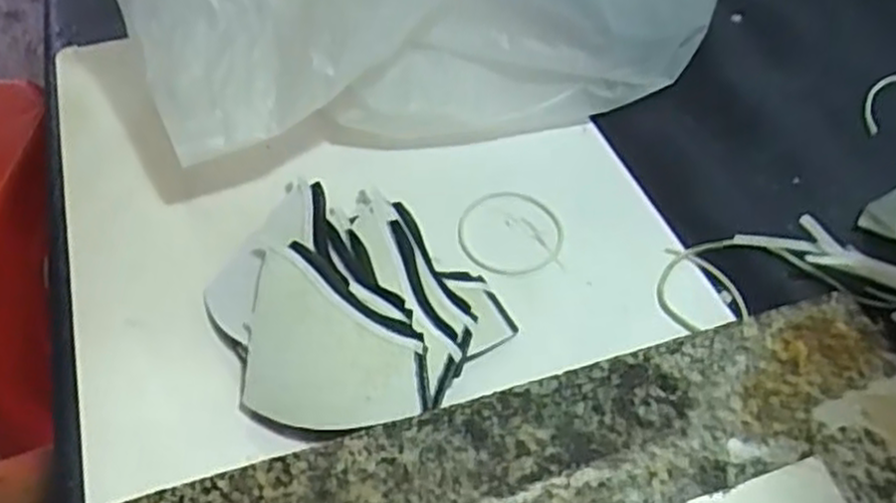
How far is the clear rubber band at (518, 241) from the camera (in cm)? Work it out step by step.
Endpoints: (456, 233), (563, 233)
Actual size ≈ 4.9 cm
Size in the image = 563 - 456 = 107 px
Focal length ≈ 780 px
Depth = focal length · actual size / size in the image = 780 · 4.9 / 107 = 35.7 cm
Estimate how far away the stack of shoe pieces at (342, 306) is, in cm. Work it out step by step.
Endpoints: (252, 233), (436, 408)
Actual size ≈ 10.4 cm
Size in the image = √((436 - 252)² + (408 - 233)²) = 254 px
Depth = focal length · actual size / size in the image = 780 · 10.4 / 254 = 31.9 cm
